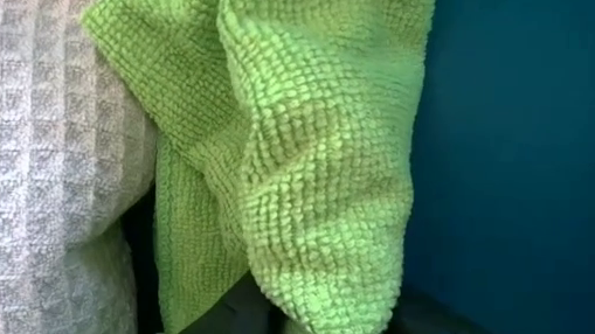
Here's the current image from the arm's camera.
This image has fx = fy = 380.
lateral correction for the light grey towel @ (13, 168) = Left by 7.5 cm
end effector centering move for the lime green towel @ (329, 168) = Right by 0.1 cm, then up by 3.7 cm
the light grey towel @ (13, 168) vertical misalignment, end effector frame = Up by 3.2 cm
